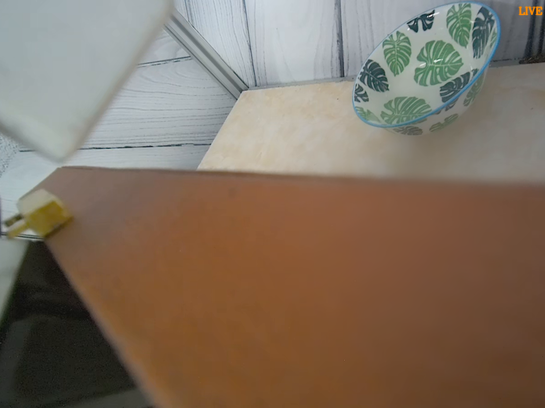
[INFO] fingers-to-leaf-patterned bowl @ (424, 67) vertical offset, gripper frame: 7.6 centimeters up
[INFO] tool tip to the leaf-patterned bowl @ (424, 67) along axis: 26.4 centimeters
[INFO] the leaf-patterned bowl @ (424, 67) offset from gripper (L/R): 12.4 centimeters to the right
